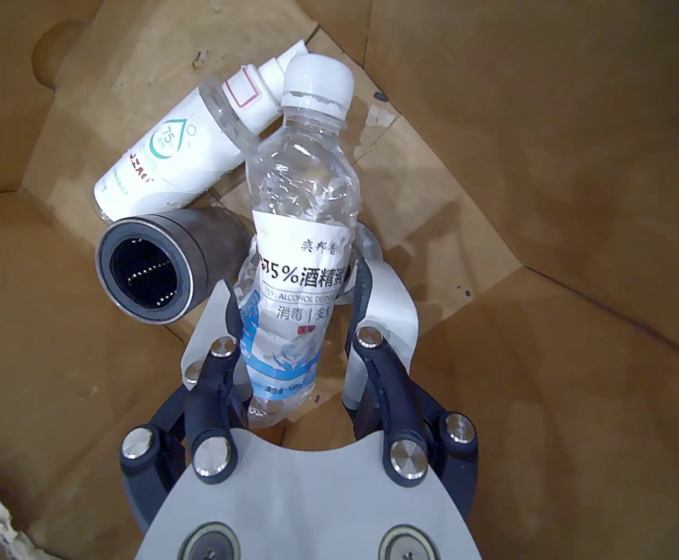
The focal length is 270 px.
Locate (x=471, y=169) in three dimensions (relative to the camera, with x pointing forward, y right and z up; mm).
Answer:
(123, 59, 50)

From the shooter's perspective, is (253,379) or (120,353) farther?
(120,353)

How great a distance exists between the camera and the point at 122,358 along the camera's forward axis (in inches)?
6.32

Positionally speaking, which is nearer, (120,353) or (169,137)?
(169,137)

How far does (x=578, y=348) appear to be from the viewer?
103 mm

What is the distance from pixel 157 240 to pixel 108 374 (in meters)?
0.103

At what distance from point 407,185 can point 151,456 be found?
0.158m

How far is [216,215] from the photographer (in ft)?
0.501

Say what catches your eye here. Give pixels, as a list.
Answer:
- box (539, 130)

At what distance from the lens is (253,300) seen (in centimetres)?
11.4

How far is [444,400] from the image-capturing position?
131 mm

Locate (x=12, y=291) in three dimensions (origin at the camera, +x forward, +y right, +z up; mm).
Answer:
(132, -191, -7)

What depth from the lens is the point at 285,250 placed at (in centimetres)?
10.4

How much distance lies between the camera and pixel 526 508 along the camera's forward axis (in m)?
0.078

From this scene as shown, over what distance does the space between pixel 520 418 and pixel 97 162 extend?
270mm

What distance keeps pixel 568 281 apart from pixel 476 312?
0.172ft

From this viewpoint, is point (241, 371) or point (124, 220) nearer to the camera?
point (241, 371)

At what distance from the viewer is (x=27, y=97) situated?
134 millimetres
